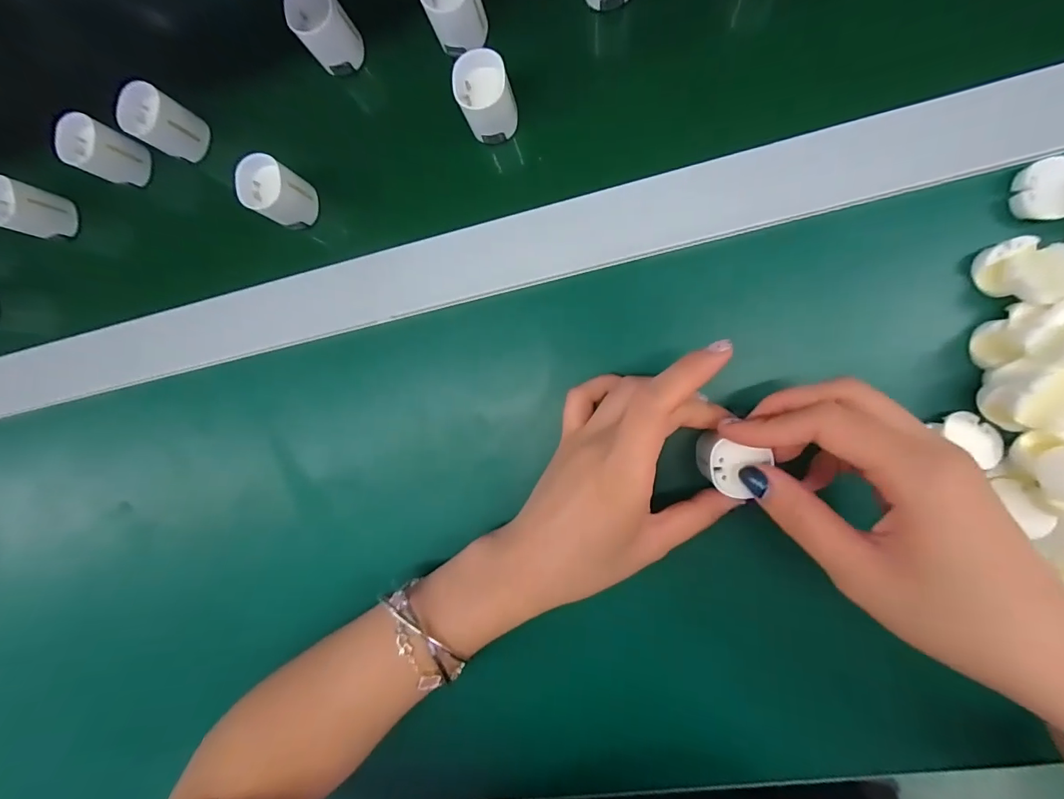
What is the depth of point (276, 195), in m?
0.260
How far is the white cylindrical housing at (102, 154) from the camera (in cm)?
29.3
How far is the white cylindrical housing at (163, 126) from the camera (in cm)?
28.1
